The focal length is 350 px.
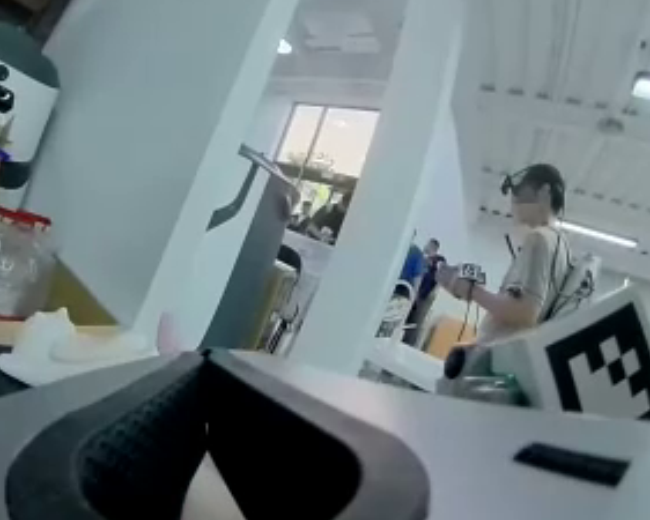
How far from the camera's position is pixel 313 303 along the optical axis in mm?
1379

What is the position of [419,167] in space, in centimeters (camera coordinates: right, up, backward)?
(36.3, 33.3, -131.9)

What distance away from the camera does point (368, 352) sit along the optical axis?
1.477m

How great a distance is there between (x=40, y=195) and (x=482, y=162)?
4.491 meters

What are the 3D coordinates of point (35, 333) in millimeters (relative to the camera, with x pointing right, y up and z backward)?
(-251, -81, -246)

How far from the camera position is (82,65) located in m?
1.001

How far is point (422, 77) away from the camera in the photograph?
1356 mm

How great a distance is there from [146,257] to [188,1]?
0.775 meters

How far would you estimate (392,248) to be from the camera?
51.84 inches

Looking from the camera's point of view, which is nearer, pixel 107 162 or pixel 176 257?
pixel 176 257

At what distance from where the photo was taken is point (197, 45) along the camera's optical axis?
0.730 metres

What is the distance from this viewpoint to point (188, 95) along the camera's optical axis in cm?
70.5

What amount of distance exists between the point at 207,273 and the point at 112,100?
0.646 m

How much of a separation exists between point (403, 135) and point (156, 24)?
3.276 feet

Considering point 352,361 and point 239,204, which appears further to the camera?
point 352,361

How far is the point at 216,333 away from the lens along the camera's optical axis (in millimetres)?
1224

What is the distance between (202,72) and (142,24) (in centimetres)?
48.2

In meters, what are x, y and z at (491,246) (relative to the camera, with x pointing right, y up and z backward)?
(2.868, 0.173, -6.177)

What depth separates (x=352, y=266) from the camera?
1353 millimetres

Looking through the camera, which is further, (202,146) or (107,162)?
(107,162)

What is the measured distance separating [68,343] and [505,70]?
3103 mm

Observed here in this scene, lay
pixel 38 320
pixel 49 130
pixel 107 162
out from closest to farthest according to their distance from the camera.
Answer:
pixel 38 320
pixel 107 162
pixel 49 130

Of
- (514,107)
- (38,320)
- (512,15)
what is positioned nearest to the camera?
(38,320)
